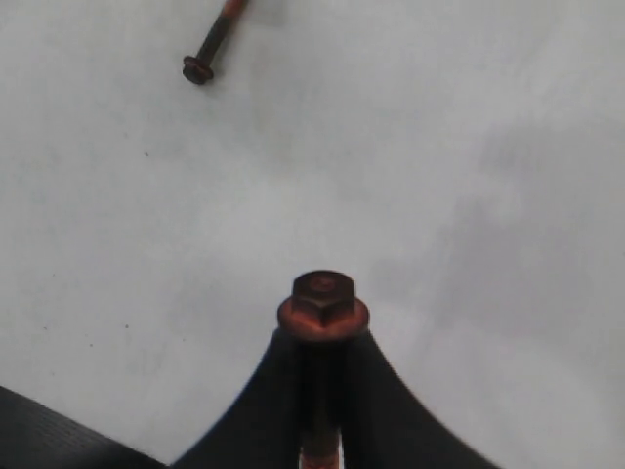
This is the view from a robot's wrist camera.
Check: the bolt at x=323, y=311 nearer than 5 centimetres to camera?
No
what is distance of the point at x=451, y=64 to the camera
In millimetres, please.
About 319 millimetres
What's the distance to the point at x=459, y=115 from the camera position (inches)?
About 12.4 inches
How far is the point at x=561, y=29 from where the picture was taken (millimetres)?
About 323 millimetres
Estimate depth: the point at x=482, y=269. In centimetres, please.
About 30.3 centimetres
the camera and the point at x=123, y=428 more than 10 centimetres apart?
Yes
